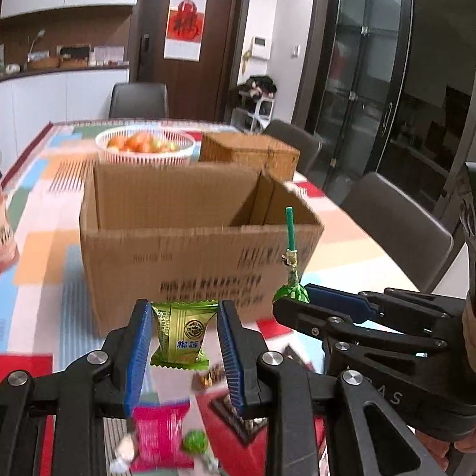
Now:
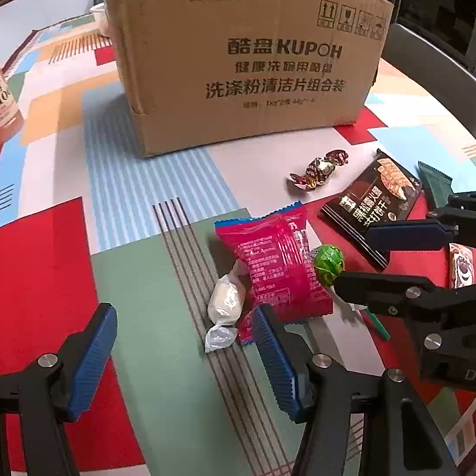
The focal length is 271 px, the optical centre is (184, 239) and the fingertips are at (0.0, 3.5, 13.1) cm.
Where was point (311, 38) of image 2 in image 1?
[231, 275]
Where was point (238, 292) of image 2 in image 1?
[134, 445]
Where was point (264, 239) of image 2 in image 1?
[152, 421]
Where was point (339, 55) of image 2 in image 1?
[259, 281]
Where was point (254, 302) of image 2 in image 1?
[140, 455]
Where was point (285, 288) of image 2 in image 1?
[158, 453]
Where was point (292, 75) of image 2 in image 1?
[213, 299]
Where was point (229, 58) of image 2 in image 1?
[162, 294]
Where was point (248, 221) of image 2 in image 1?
[149, 406]
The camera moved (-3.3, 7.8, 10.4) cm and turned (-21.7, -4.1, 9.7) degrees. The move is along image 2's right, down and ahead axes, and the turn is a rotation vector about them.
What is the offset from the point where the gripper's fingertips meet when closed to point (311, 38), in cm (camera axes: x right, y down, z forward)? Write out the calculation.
Same point in image 1: (231, 275)
Lens distortion: too large to triangulate
Estimated depth ≈ 14.2 cm
Right of the camera ≈ 9.4 cm
Down from the camera ≈ -14.8 cm
Offset = (right, down, depth) - fingertips = (9.4, -14.8, 14.2) - (0.0, 3.5, 13.1) = (9.4, -18.3, 1.1) cm
If I closed now, would that point be between the fingertips? no
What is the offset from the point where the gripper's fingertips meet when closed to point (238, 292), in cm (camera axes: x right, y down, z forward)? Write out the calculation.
Same point in image 1: (134, 445)
Lens distortion: too large to triangulate
Estimated depth ≈ 14.3 cm
Right of the camera = (x - centre x) × depth / focal length = (238 - 184) × 14.3 / 271 = 2.8 cm
Down from the camera = (y - centre y) × depth / focal length = (292 - 239) × 14.3 / 271 = 2.8 cm
Offset = (right, down, depth) - fingertips = (2.8, 2.8, 14.3) - (0.0, 3.5, 13.1) = (2.8, -0.7, 1.2) cm
If I closed now, would that point be between the fingertips? maybe
